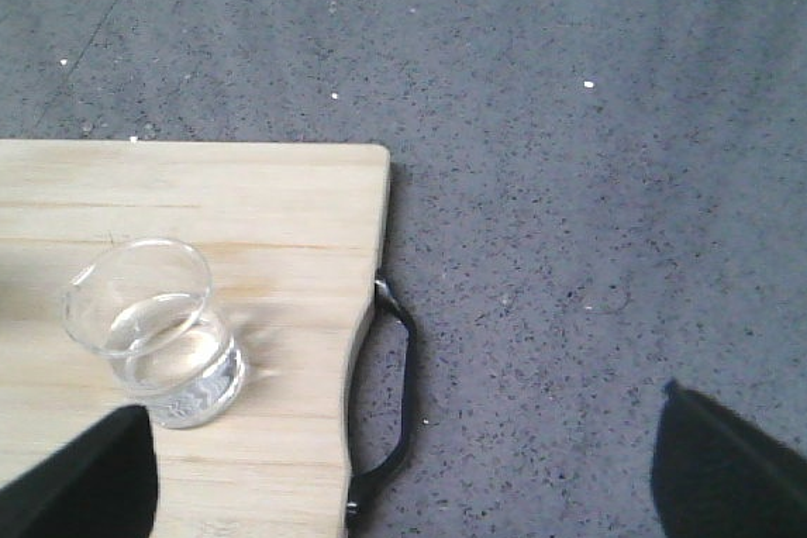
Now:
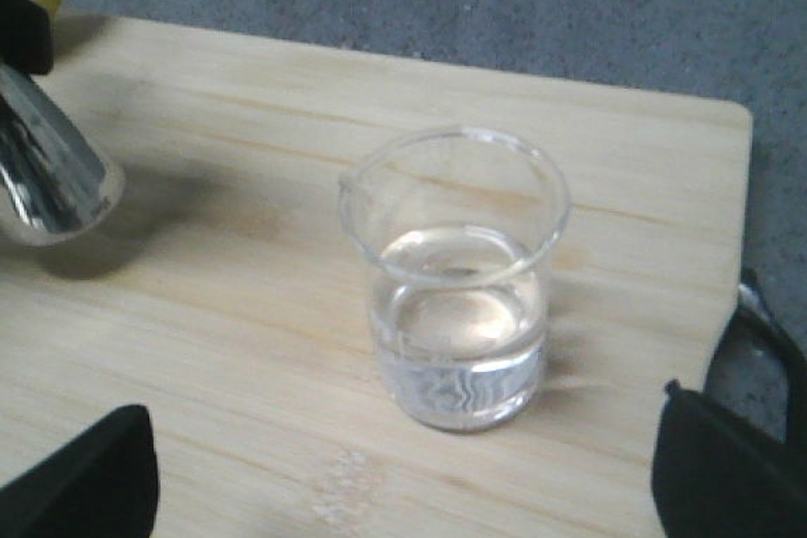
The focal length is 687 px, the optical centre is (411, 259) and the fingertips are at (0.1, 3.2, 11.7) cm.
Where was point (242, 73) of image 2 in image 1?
out of view
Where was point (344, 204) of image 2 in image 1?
[65, 308]
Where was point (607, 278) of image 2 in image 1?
[289, 296]
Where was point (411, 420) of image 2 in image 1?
[162, 427]
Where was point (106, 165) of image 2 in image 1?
out of view
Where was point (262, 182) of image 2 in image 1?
[27, 271]
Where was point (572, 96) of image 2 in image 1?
[263, 156]
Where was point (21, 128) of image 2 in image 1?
out of view
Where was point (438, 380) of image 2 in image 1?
[170, 400]
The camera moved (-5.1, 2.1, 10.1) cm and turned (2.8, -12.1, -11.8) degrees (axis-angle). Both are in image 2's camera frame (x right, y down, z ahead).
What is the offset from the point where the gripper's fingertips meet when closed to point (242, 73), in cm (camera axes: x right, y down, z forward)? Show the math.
Match in image 1: out of view, so can't triangulate
Estimated depth ≈ 30.0 cm
Right of the camera = (x - centre x) × depth / focal length = (242 - 411) × 30.0 / 687 = -7.4 cm
Down from the camera = (y - centre y) × depth / focal length = (73 - 259) × 30.0 / 687 = -8.1 cm
From the fingertips = (right, down, depth) - fingertips = (-7.4, -8.1, 30.0) - (0.1, 3.2, 11.7) = (-7.5, -11.3, 18.3) cm
If I closed now, would that point be between the fingertips? no
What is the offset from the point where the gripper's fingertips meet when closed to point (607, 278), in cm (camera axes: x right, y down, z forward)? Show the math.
Match in image 1: (289, 296)
Lens distortion: small
With the camera's turn undone = (289, 296) rotated by (-2.8, 12.1, 11.8) degrees = (426, 318)
Disparity in x = 426 - 607 = -181 px
Pixels from centre = 426 - 411 = 15 px
Depth = (focal length × move right - pixels from centre × move ahead) / disparity = (687 × (-5.1) - 15 × 10.1) / (-181) = (-3503.7 - 151.5) / (-181) = -3655.2 / (-181) = 20.2 cm
Right of the camera = (x - centre x) × depth / focal length = (607 - 411) × 20.2 / 687 = 5.8 cm
Down from the camera = (y - centre y) × depth / focal length = (278 - 259) × 20.2 / 687 = 0.6 cm
From the fingertips = (right, down, depth) - fingertips = (5.8, 0.6, 20.2) - (0.1, 3.2, 11.7) = (5.7, -2.6, 8.5) cm
If I closed now, would that point be between the fingertips? no
